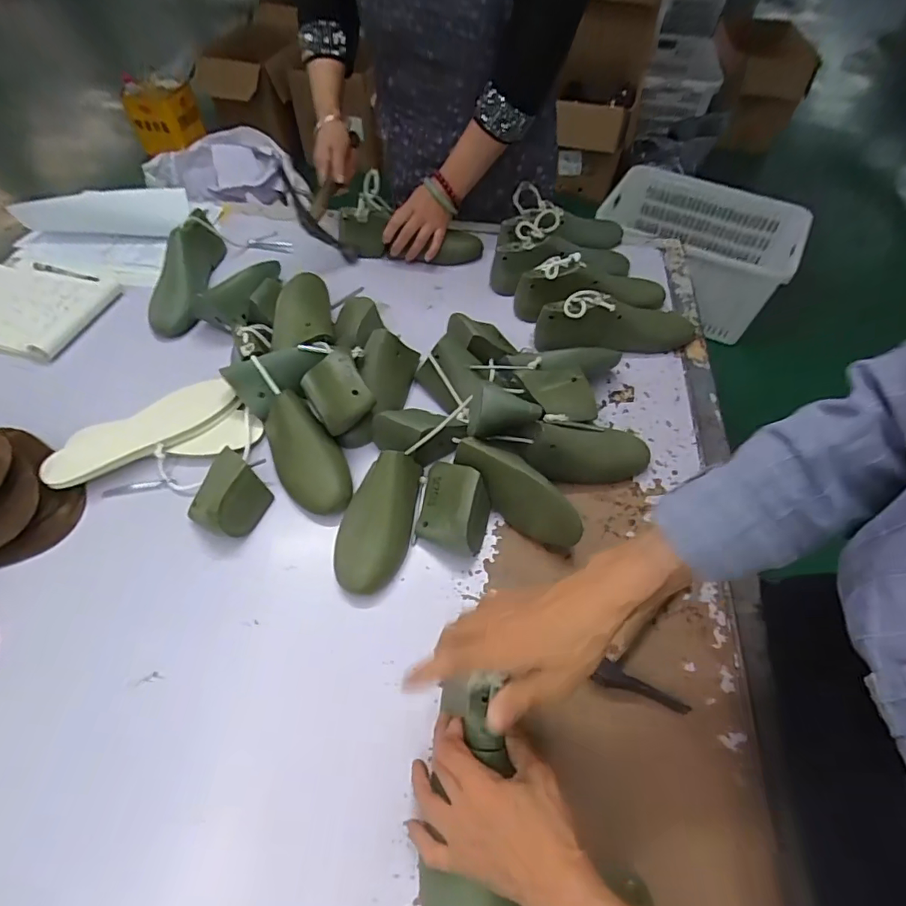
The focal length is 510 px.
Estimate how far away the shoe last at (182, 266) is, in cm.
83.1
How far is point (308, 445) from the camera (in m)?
0.583
